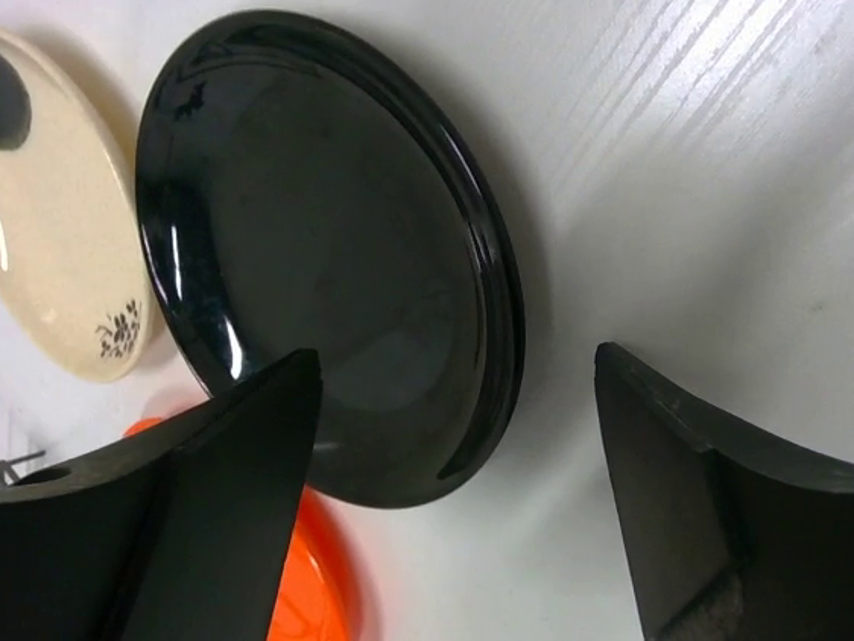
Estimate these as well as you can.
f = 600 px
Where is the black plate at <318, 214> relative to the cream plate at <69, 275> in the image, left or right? Right
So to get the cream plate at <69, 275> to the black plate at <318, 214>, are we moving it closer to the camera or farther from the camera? Closer
